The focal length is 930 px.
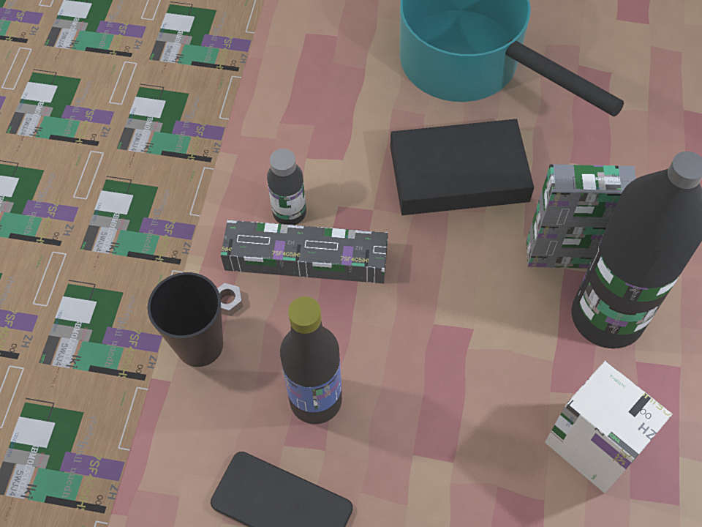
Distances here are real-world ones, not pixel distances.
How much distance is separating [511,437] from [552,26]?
2.002ft

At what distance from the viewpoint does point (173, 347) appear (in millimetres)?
1020

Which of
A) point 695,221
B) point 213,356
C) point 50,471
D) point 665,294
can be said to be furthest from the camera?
point 50,471

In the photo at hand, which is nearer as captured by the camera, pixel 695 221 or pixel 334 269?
pixel 695 221

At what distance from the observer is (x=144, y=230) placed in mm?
1986

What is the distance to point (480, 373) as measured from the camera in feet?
3.507

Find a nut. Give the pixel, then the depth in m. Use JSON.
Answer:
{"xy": [233, 305], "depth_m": 1.095}

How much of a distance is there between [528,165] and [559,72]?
0.387ft

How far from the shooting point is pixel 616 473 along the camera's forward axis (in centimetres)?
94.5

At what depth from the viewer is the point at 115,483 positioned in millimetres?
1727

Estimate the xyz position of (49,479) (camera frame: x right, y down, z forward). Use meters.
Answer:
(-0.562, 0.403, 1.731)

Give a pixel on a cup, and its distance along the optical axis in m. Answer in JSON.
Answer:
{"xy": [189, 315], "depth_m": 1.077}

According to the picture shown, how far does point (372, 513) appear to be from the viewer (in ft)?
3.263

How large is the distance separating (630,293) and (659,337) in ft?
0.513

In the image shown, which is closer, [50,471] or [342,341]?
[342,341]

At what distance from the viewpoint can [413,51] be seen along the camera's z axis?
3.989ft

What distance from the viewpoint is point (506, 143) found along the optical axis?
1.180m

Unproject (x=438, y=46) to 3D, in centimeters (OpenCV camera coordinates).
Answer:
(12.2, -30.3, 129.8)

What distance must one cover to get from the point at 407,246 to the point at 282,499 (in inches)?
13.63
